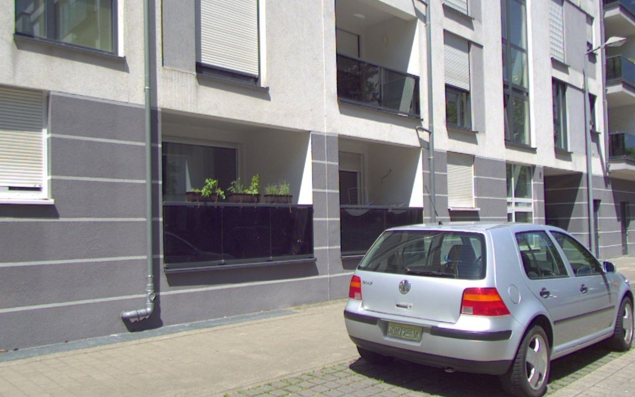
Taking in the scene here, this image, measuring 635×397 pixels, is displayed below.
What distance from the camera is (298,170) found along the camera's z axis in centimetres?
1007

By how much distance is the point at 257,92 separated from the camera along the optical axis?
891 cm

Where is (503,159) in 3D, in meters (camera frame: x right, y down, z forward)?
(4.94, -1.00, 15.32)

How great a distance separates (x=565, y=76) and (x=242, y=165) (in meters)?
12.7

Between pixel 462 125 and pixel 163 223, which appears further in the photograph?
pixel 462 125

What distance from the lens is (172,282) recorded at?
24.6 ft

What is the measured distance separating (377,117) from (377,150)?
2190 millimetres

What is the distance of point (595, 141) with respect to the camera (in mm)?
20731

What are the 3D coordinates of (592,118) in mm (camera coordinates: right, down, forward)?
(9489, -2675, 20203)

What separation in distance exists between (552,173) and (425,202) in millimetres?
10269

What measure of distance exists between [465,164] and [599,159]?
9463 mm

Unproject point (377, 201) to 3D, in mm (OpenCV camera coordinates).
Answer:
(1396, 66, 13291)

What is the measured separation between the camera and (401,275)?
4846 millimetres

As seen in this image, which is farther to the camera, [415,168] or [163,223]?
[415,168]

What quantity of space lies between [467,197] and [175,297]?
8.73 meters

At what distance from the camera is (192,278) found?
775cm

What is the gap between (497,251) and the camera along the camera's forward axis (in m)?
4.70

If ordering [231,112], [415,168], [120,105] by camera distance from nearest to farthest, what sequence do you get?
[120,105] < [231,112] < [415,168]

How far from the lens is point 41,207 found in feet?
20.5

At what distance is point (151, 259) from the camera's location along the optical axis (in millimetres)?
7133

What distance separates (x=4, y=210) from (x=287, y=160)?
536cm

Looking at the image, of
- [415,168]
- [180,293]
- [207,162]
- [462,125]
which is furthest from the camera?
[462,125]

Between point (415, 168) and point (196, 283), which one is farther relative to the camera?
point (415, 168)
